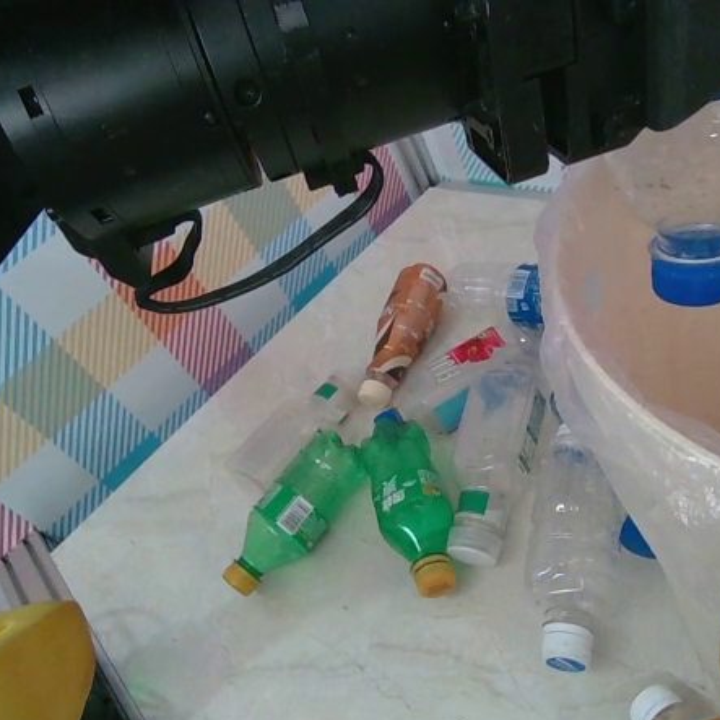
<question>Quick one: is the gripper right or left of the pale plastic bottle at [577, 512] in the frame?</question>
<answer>left</answer>
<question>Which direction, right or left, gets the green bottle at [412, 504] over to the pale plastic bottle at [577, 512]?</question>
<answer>right</answer>
